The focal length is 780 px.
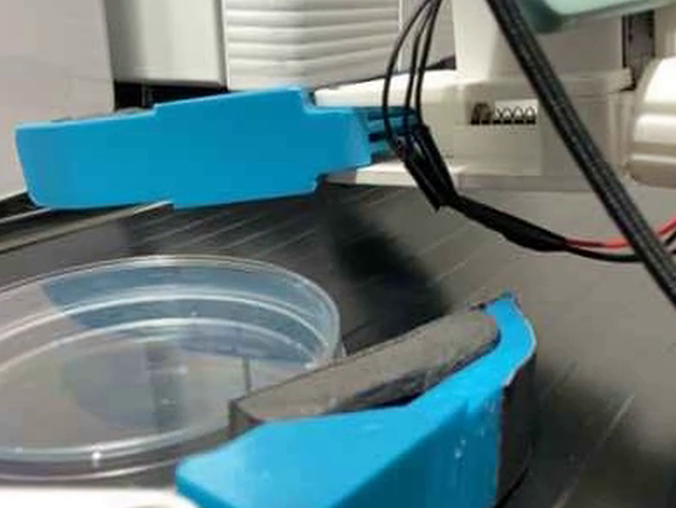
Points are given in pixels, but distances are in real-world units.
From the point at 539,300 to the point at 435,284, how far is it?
0.114ft

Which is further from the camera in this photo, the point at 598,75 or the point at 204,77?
the point at 204,77

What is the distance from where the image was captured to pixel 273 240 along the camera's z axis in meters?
0.307

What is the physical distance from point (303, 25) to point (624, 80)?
21.5 cm

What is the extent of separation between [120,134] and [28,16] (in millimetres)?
125

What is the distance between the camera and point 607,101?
0.181 meters

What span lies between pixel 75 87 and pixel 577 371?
10.02 inches

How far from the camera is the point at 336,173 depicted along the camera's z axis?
0.782ft

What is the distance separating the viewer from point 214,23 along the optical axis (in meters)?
0.378

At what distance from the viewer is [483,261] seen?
27.7 cm

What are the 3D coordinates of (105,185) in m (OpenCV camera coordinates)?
(-0.070, -0.021, 0.243)

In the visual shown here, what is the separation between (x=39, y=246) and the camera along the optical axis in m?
0.300

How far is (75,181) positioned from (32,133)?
19 mm

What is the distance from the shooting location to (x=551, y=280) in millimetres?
262

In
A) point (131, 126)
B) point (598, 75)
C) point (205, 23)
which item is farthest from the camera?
point (205, 23)

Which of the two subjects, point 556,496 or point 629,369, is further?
point 629,369

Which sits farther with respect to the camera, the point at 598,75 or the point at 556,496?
the point at 598,75

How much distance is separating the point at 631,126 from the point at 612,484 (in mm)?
87

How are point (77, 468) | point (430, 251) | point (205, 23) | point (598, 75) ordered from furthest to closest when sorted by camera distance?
point (205, 23) > point (430, 251) > point (598, 75) > point (77, 468)

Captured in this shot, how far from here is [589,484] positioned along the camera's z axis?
0.503ft

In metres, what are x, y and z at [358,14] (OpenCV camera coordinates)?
(0.011, -0.129, 0.422)

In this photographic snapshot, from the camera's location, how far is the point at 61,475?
13.5 centimetres

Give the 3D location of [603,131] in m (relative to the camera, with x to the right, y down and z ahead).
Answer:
(0.064, -0.030, 0.184)
